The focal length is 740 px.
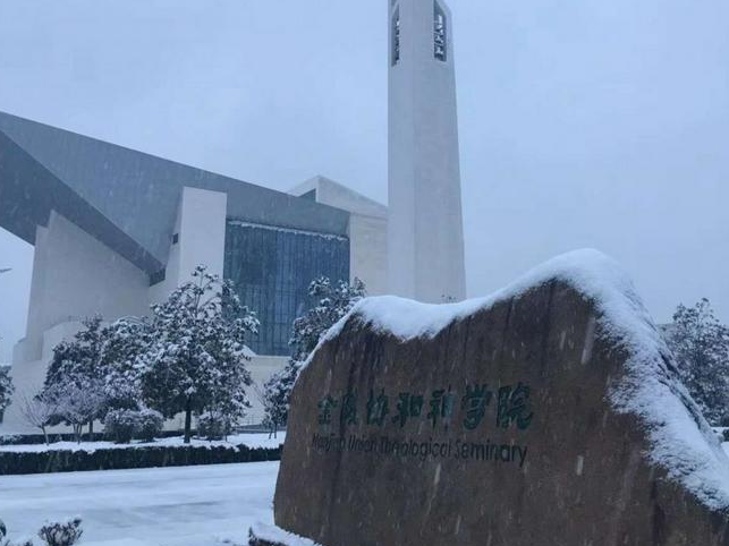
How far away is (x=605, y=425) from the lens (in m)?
5.24

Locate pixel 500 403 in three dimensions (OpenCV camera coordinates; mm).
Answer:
(1152, 1107, 6290)

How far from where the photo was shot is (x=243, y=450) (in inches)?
934

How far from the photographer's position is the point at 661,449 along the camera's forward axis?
4819 millimetres

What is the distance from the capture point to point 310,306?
54.7 metres

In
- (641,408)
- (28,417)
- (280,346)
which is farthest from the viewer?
(280,346)

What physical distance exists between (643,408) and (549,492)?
1.02 metres

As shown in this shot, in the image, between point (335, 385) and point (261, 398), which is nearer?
point (335, 385)

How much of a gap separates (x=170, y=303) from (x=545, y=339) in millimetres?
23700

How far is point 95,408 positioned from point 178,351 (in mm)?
8933

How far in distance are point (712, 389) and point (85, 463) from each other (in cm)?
2762

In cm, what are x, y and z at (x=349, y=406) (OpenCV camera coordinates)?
(-16, 150, 843)

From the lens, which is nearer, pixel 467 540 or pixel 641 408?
pixel 641 408

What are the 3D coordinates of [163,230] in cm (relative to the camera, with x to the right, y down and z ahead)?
(-1330, -283, 4952)

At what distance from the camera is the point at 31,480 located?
19.0 meters

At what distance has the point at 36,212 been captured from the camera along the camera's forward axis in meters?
51.5

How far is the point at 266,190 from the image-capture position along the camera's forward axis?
54358 mm

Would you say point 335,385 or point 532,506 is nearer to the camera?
point 532,506

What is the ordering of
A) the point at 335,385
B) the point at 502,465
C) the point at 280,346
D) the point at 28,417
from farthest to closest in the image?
1. the point at 280,346
2. the point at 28,417
3. the point at 335,385
4. the point at 502,465

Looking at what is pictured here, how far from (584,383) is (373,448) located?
2.91 metres

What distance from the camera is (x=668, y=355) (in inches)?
213

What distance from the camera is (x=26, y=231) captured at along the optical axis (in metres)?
56.6

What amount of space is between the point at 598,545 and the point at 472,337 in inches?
89.3
